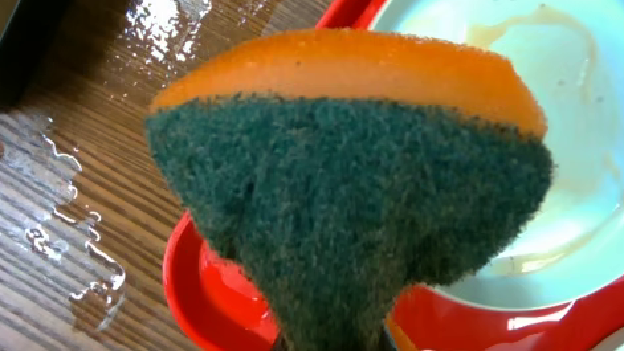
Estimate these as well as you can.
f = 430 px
Prompt: Distance from camera to the spot at pixel (84, 70): does it exceed 30 cm?
Response: no

Prompt: Camera-to-spot at pixel (11, 293) range (centimetres)? Number only.
Response: 22.7

Prompt: Distance between the spot at pixel (172, 217) and the spot at pixel (84, 70) please
(Unit: centimetres) Number only.
Response: 8.2

Prompt: Estimate depth: the spot at pixel (172, 217). (Unit: centimetres) Number only.
Response: 22.4

Prompt: For the spot at pixel (66, 247) and the spot at pixel (337, 166), which is farther from the camera?
Response: spot at pixel (66, 247)

Prompt: If I'm looking through this camera, how far away is the spot at pixel (614, 350) (centimetres)? Number only.
Response: 23.4

Prompt: Report the point-to-point distance between the spot at pixel (614, 350) and the spot at pixel (337, 166). (Unit: centimetres) Number only.
Response: 26.3

Prompt: Estimate depth: the spot at pixel (525, 281). (Unit: centimetres) Number only.
Response: 23.2

